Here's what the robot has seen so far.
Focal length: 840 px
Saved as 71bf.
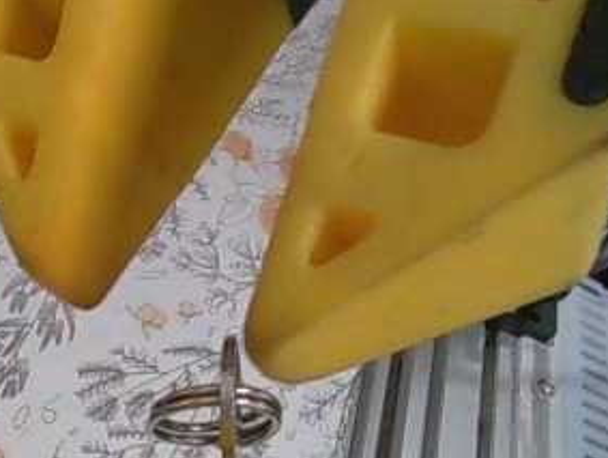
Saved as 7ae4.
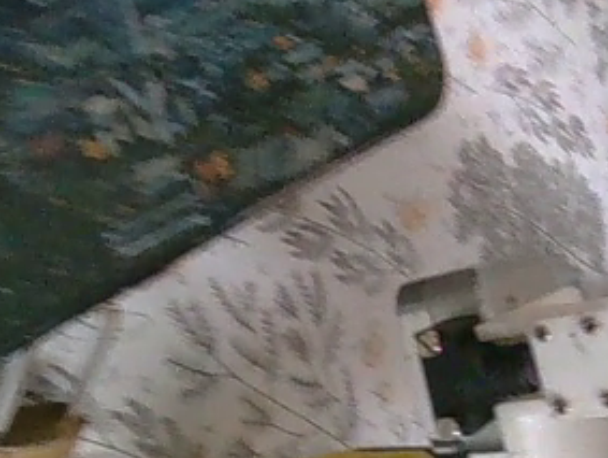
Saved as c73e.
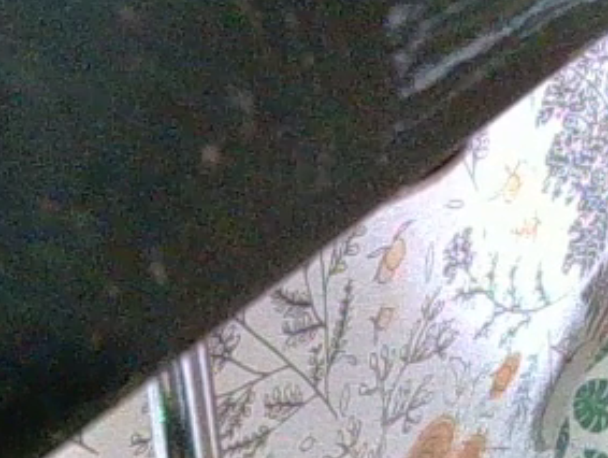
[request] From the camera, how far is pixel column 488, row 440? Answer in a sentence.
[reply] It's about 353 mm away.
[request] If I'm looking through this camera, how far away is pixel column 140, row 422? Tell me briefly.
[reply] 173 mm, roughly.
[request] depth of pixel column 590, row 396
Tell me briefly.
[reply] Approximately 372 mm.
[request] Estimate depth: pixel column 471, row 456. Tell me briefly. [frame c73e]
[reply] Depth: 344 mm.
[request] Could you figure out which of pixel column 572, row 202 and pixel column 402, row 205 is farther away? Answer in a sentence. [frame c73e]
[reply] It would be pixel column 572, row 202.
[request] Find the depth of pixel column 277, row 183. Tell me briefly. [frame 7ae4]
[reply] About 191 mm from the camera.
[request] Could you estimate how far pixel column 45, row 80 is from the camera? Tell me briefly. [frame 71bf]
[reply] About 83 mm from the camera.
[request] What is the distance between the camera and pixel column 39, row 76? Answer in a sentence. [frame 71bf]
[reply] That's 83 mm.
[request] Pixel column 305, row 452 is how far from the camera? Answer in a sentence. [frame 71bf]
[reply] It's 376 mm away.
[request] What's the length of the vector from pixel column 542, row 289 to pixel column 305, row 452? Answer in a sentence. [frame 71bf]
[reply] They're about 308 mm apart.
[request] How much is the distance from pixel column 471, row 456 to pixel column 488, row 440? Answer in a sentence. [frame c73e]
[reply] I get 14 mm.
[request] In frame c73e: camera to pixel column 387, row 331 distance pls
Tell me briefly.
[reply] Depth: 247 mm.
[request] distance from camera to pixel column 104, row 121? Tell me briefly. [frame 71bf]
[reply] Maybe 87 mm.
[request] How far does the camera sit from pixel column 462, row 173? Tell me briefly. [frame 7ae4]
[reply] About 405 mm from the camera.
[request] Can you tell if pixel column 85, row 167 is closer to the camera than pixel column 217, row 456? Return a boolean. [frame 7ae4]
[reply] true
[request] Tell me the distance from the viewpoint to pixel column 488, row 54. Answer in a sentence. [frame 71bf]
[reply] It's roughly 72 mm from the lens.
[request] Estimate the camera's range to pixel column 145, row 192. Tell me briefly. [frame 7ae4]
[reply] Maybe 165 mm.
